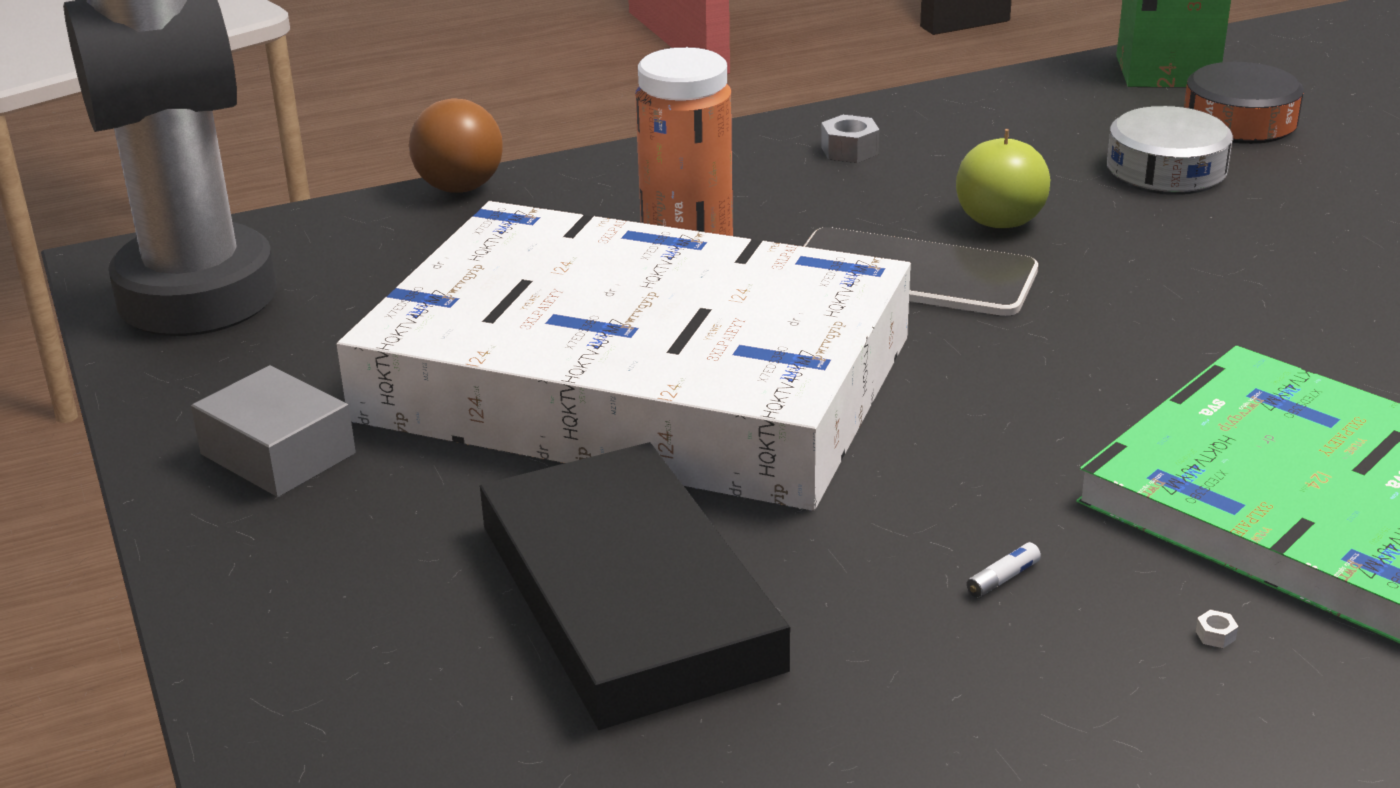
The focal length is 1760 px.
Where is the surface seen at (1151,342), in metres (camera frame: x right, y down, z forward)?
(0.274, -0.031, 1.070)

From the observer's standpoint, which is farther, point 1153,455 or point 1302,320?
point 1302,320

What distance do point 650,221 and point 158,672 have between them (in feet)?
1.54

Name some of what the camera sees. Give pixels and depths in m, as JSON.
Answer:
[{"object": "battery", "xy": [1003, 570], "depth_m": 0.866}, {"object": "box", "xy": [634, 348], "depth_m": 0.972}]

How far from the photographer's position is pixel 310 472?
3.154 ft

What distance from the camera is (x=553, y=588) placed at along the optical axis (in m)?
0.83

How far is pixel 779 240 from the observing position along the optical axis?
1198 mm

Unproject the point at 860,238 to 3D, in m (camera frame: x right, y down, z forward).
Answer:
(0.107, -0.104, 1.179)

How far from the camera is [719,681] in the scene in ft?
2.63

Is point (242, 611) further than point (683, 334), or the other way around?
point (683, 334)

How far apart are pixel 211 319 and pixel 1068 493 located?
1.753 feet

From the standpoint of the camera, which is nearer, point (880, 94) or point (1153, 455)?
point (1153, 455)

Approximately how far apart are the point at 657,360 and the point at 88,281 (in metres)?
0.44

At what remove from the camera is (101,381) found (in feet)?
3.47

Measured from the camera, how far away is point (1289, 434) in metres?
0.94

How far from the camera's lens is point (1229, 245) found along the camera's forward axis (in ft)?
3.86

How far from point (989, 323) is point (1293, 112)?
1.243ft

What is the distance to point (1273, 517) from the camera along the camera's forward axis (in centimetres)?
87.8
